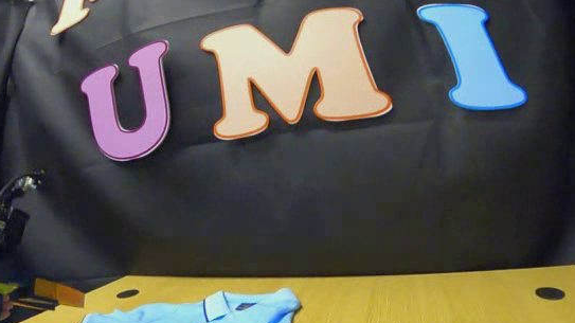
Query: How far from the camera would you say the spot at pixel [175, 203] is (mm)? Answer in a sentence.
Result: The z-distance from the camera to the spot at pixel [175, 203] is 752 mm.
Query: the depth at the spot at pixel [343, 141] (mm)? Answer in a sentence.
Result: In this image, the depth of the spot at pixel [343, 141] is roughly 669 mm.
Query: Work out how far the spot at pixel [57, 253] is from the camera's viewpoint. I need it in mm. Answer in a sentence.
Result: The distance between the lens and the spot at pixel [57, 253] is 809 mm.
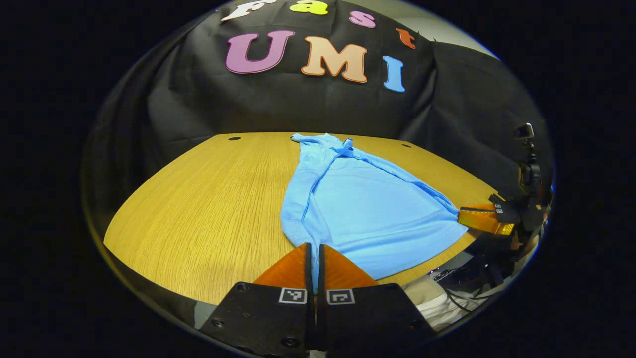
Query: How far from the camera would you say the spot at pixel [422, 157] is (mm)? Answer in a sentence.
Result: The z-distance from the camera to the spot at pixel [422, 157] is 529 mm.
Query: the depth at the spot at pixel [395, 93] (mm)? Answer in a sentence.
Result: In this image, the depth of the spot at pixel [395, 93] is roughly 664 mm.
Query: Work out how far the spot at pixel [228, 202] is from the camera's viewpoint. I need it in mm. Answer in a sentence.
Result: The distance between the lens and the spot at pixel [228, 202] is 213 mm.
